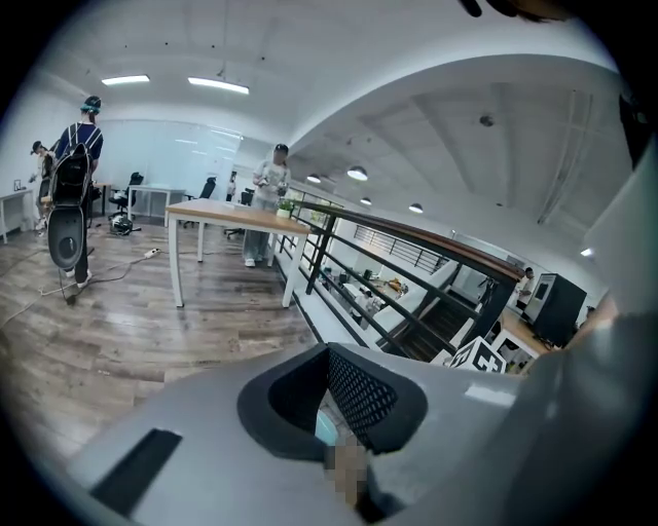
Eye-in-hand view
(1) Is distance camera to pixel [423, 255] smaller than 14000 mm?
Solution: Yes.
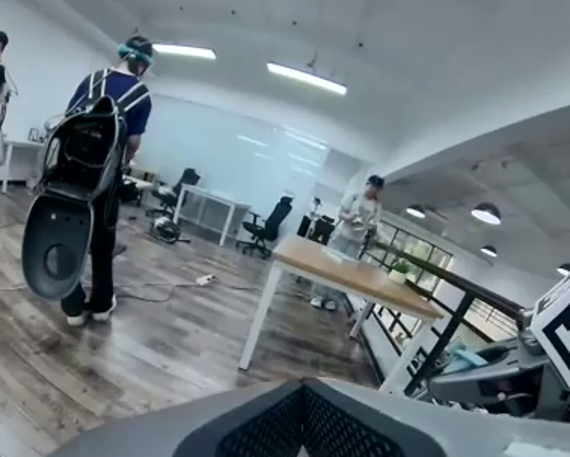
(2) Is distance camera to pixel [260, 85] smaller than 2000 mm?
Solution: No.
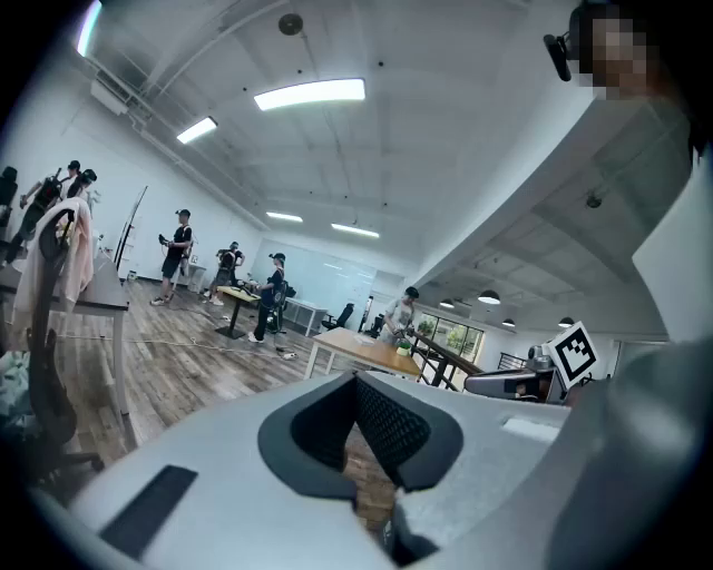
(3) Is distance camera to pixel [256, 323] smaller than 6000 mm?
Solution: Yes.
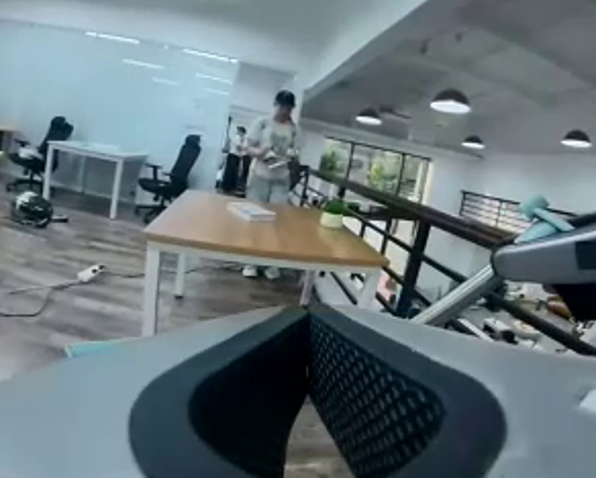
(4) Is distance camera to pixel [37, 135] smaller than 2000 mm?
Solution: No.
